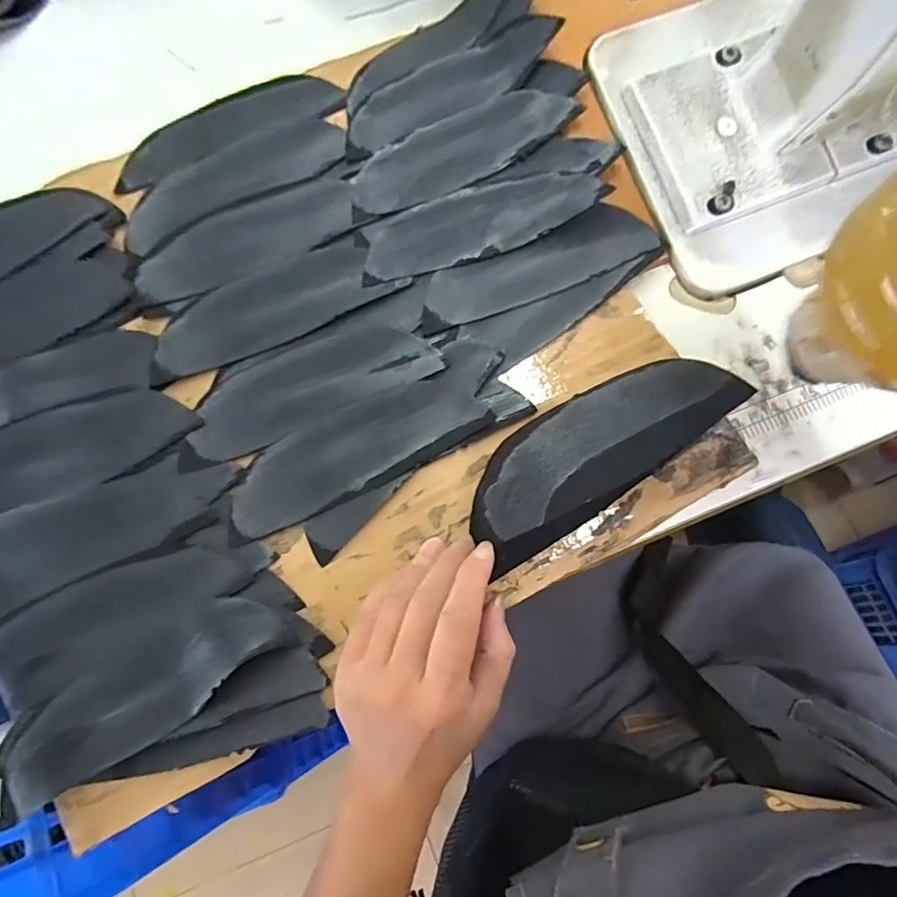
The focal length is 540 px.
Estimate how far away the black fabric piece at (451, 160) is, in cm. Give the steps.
Edge pixels: (353, 201), (577, 101)
Physical size ≈ 14.8 cm
Size in pixels = √((577 - 353)² + (201 - 101)²) = 245 px
Depth = focal length × physical size / size in pixels = 540 × 14.8 / 245 = 32.6 cm
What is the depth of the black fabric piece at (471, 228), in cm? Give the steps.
Edge pixels: (365, 263), (604, 183)
Physical size ≈ 14.9 cm
Size in pixels = √((604 - 365)² + (263 - 183)²) = 252 px
Depth = focal length × physical size / size in pixels = 540 × 14.9 / 252 = 31.9 cm
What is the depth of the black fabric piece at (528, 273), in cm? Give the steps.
Edge pixels: (425, 323), (650, 226)
Physical size ≈ 14.4 cm
Size in pixels = √((650 - 425)² + (323 - 226)²) = 245 px
Depth = focal length × physical size / size in pixels = 540 × 14.4 / 245 = 31.7 cm
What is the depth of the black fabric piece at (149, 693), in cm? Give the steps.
Edge pixels: (6, 782), (288, 612)
Physical size ≈ 15.9 cm
Size in pixels = √((288 - 6)² + (782 - 612)²) = 329 px
Depth = focal length × physical size / size in pixels = 540 × 15.9 / 329 = 26.1 cm
